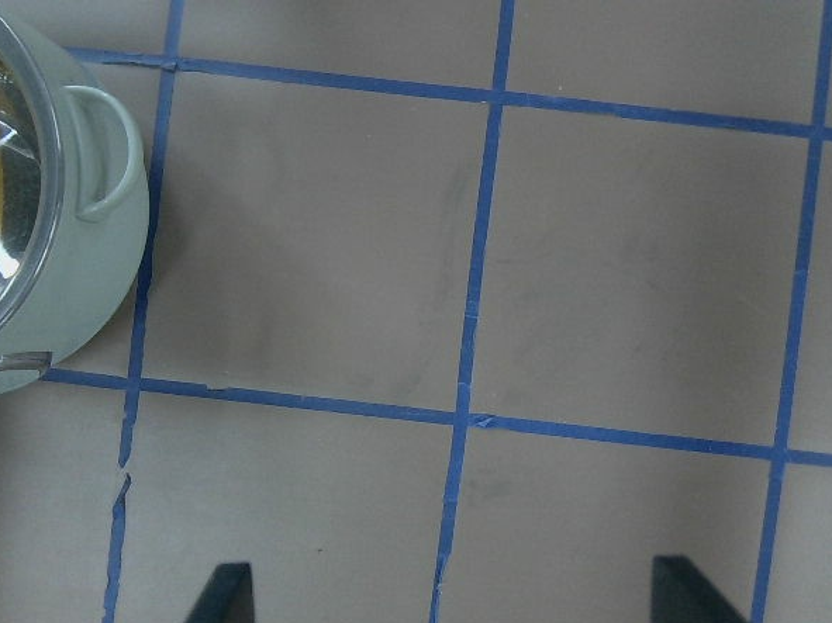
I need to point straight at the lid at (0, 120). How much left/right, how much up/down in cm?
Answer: Adjust 28.4cm to the left and 17.6cm up.
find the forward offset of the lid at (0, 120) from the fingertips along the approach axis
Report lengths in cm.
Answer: 29.5cm.
